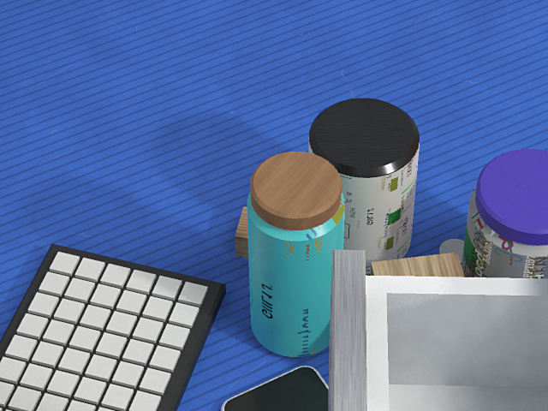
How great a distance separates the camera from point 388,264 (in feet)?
3.238

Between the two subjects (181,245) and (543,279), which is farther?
(181,245)

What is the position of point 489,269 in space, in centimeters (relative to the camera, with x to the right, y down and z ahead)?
(14.0, 4.1, 98.0)

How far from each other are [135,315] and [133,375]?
0.052 metres

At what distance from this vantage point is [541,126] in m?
1.164

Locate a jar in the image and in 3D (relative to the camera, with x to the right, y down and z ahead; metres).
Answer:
(293, 251), at (0.012, 0.028, 0.930)

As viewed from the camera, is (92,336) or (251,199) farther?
(92,336)

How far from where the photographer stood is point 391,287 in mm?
549

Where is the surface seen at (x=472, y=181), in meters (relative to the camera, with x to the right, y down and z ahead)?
(0.148, -0.018, 1.126)

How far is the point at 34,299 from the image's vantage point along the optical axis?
1033 mm

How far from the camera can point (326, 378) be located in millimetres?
1007

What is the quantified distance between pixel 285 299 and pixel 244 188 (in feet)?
0.573

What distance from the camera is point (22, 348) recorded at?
39.60 inches

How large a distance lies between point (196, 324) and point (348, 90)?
267 millimetres

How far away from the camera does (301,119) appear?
46.11 inches

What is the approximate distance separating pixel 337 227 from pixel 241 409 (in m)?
0.141

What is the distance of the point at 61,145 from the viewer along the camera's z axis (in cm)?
115.5

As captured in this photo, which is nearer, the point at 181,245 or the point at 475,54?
the point at 181,245
